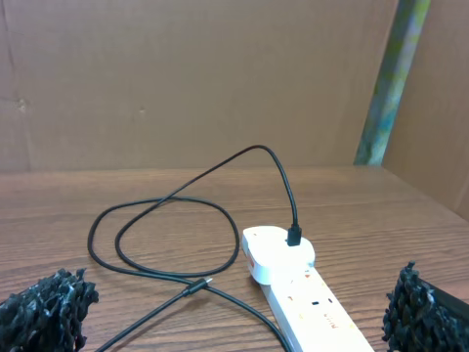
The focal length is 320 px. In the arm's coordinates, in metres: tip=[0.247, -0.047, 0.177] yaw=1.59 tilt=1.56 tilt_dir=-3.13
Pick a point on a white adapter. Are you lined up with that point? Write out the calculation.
White adapter: at (318, 327)
Going straight down, the gripper lands: below the image
Gap right in the image ≈ 0.083 m
Gap up in the image ≈ 0.125 m
Image right, in the arm's axes = (cos(yaw), sin(yaw)) = (cos(1.59), sin(1.59)) = (-0.019, 1.000)
Image up, in the arm's axes = (-sin(yaw), cos(yaw)) = (-1.000, -0.019)
Move = gap right × image right + gap up × image up = 0.083 × (-0.019, 1.000) + 0.125 × (-1.000, -0.019) = (-0.127, 0.081) m
Target = tip + move = (0.247, -0.047) + (-0.127, 0.081) = (0.120, 0.034) m
Distance to move = √((-0.127)² + 0.081²) = 0.151 m
Lined up (within 0.02 m)? 0.151 ≥ 0.02, so no
